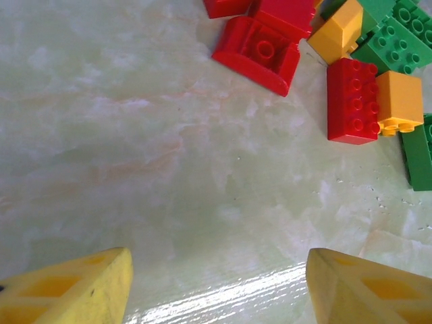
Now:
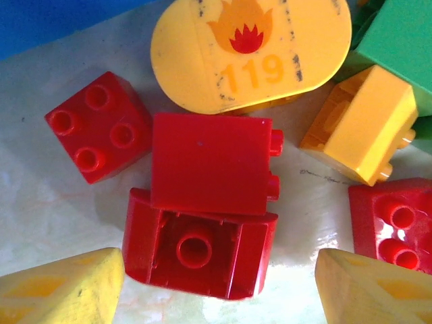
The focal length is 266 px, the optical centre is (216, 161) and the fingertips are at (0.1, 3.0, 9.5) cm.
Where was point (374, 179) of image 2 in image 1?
[346, 48]
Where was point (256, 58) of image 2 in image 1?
out of view
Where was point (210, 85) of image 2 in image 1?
out of view
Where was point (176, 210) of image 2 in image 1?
[263, 24]
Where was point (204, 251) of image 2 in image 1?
[270, 52]
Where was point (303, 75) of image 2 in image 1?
out of view
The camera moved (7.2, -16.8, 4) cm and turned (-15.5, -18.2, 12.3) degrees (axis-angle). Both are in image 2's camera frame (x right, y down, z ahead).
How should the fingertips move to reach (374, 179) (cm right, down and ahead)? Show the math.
In image 1: (346, 48)
Lens distortion: small
Corrected for the turn = (346, 48) rotated by (15.5, 18.2, -12.3) degrees = (470, -154)
Shift in y = -154 − 179 = -333 px
Pixels from centre = -154 − 161 = -315 px
Depth = (focal length × move down − pixels from centre × move ahead) ÷ shift = (266 × (-16.8) − (-315) × 4) ÷ (-333) = (-4468.8 − (-1260)) ÷ (-333) = -3208.8 ÷ (-333) = 9.6 cm
Right of the camera = (x − centre x) × depth ÷ focal length = (374 − 216) × 9.6 ÷ 266 = 5.7 cm
Down from the camera = (y − centre y) × depth ÷ focal length = (179 − 161) × 9.6 ÷ 266 = 0.6 cm
Offset = (right, down, depth) − fingertips = (5.7, 0.6, 9.6) − (0.1, 3.0, 9.5) = (5.6, -2.4, 0.1) cm
Between the fingers? no
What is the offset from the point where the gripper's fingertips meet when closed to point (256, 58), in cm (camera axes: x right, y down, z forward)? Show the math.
In image 1: out of view, so can't triangulate
Depth by eye ≈ 8.2 cm
Right of the camera = (x − centre x) × depth ÷ focal length = (256 − 216) × 8.2 ÷ 266 = 1.2 cm
Down from the camera = (y − centre y) × depth ÷ focal length = (58 − 161) × 8.2 ÷ 266 = -3.2 cm
Offset = (right, down, depth) − fingertips = (1.2, -3.2, 8.2) − (0.1, 3.0, 9.5) = (1.1, -6.2, -1.3) cm
Between the fingers? no
